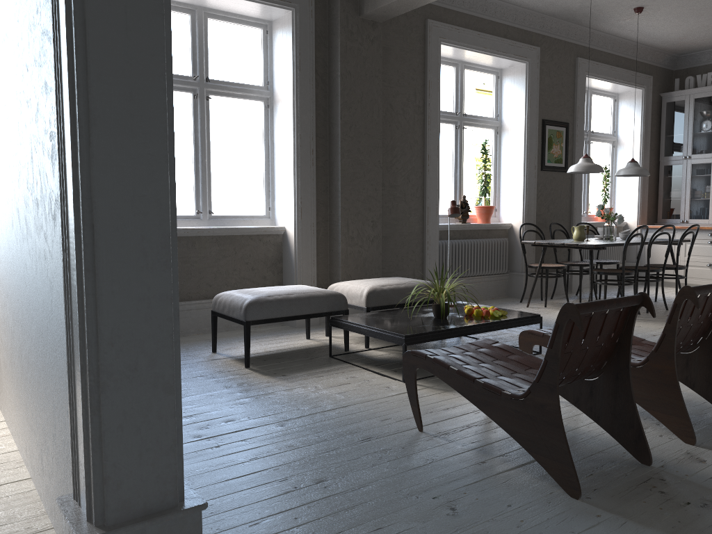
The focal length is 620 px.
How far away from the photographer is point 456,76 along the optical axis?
23.2ft

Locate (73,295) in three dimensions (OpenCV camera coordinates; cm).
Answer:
(-74, 7, 146)

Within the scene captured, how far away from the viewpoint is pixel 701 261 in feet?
26.7

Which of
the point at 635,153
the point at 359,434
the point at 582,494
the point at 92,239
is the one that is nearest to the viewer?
the point at 92,239

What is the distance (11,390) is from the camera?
2.77 meters

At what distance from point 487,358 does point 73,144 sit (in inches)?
82.7

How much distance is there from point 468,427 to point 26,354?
1.94m

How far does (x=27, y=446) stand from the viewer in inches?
95.9

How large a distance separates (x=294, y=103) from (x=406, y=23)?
1.56m

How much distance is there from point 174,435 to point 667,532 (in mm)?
1585

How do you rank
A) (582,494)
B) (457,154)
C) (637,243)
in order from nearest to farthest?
(582,494), (637,243), (457,154)

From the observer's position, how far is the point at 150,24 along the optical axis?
1409mm

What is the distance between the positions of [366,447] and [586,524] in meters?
1.01

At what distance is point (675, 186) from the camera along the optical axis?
8.85 m

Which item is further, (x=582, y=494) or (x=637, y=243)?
(x=637, y=243)

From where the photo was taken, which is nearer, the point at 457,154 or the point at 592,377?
the point at 592,377

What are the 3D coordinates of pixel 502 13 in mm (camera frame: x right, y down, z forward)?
(1330, -2814, 6837)

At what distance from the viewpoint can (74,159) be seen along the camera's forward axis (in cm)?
138

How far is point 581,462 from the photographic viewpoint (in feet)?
8.41

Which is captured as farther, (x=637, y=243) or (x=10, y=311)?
(x=637, y=243)

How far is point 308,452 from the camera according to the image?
2.67m

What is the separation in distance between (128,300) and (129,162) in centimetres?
32

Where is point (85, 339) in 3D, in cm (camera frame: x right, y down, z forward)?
(-68, 17, 141)
